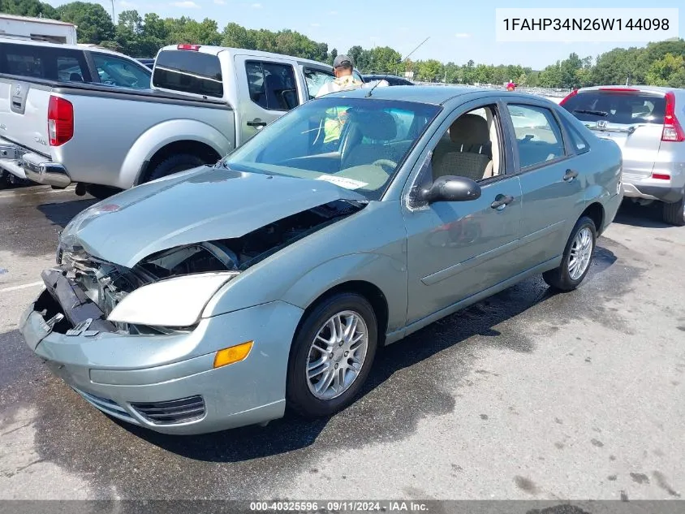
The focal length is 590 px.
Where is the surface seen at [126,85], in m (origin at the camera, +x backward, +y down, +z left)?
(-9.64, -2.79, 3.52)

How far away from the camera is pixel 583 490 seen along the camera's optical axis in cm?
268

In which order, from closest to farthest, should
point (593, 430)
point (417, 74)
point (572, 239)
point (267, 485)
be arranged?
point (267, 485) < point (593, 430) < point (572, 239) < point (417, 74)

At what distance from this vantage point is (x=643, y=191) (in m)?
7.29

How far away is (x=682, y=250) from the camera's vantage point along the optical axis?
681cm

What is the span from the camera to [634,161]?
24.2 ft

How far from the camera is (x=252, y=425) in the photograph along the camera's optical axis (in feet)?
9.62

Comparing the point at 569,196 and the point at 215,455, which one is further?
the point at 569,196

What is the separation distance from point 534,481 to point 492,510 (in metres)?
0.31

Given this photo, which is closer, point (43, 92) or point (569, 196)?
point (569, 196)

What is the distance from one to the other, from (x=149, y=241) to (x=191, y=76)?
16.9 feet

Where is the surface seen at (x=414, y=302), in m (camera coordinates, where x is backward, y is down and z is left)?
(-3.43, 0.26, -0.42)

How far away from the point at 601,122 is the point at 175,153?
17.5 feet

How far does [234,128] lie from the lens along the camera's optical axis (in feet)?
22.2

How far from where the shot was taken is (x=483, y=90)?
166 inches

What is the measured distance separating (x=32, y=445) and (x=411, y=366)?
2.13 metres

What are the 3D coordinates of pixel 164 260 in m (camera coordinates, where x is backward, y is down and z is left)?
(-3.01, 0.02, 0.91)

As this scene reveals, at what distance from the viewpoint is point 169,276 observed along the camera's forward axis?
9.46 feet

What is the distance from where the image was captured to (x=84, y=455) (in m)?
2.76

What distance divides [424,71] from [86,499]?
81033 millimetres

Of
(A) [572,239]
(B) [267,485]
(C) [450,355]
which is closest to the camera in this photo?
(B) [267,485]

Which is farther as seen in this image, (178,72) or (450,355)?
(178,72)

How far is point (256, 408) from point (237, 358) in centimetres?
28
